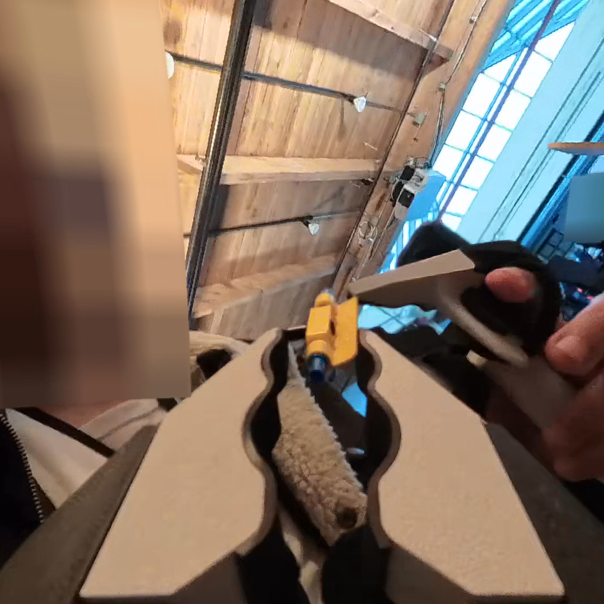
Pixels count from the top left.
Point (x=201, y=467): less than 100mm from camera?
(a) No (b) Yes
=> (b) Yes
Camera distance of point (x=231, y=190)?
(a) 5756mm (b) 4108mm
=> (b) 4108mm
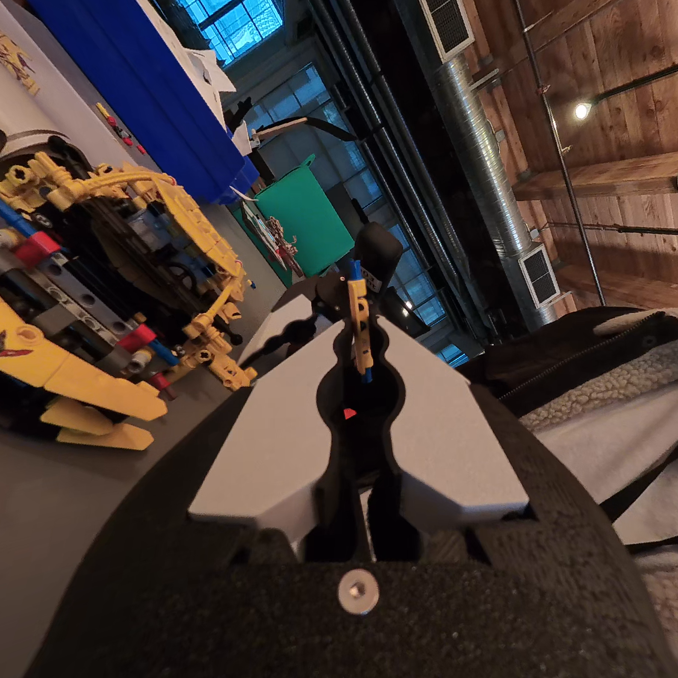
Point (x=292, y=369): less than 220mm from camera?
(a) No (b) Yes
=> (b) Yes
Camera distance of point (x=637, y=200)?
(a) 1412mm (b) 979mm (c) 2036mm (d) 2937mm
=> (d) 2937mm
